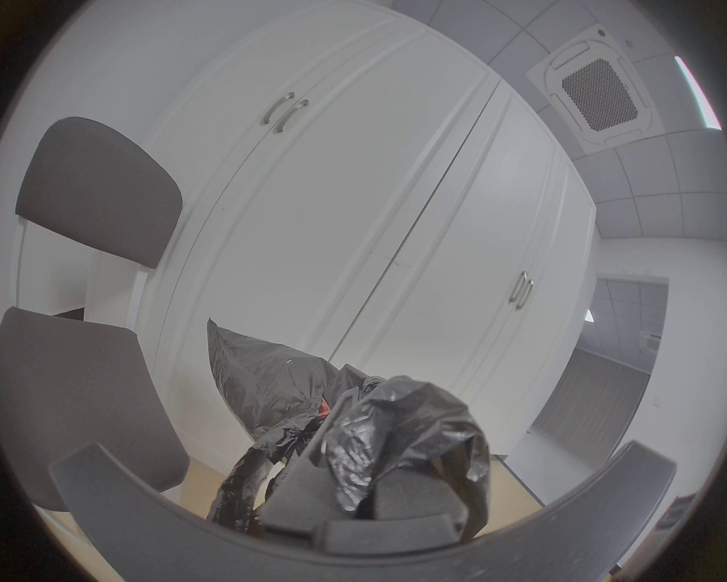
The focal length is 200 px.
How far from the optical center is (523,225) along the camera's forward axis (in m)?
0.475

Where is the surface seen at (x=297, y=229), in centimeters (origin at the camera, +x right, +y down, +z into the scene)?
(-13.2, -12.8, 38.2)

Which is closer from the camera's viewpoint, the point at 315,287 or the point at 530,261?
the point at 315,287

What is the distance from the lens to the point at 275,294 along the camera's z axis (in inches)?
15.40

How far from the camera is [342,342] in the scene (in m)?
0.426

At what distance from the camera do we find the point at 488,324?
0.489 m

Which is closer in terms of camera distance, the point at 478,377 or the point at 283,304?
the point at 283,304

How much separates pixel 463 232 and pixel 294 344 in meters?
0.480

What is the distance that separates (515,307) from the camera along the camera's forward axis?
0.502m

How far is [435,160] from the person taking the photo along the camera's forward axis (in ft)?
1.339

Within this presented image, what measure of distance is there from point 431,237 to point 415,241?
4.1 centimetres

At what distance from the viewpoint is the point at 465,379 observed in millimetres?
500

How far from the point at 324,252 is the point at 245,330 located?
0.244 metres

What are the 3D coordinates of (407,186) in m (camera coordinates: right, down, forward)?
(0.104, -0.238, 0.407)

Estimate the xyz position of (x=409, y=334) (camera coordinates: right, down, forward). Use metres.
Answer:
(0.113, 0.099, 0.450)

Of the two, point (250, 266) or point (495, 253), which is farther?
point (495, 253)

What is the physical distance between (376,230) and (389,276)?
0.103 m

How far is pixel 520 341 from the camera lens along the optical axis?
0.523m

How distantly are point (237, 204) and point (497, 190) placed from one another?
662mm

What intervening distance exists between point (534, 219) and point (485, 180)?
0.761ft

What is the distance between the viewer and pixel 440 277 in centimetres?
44.6
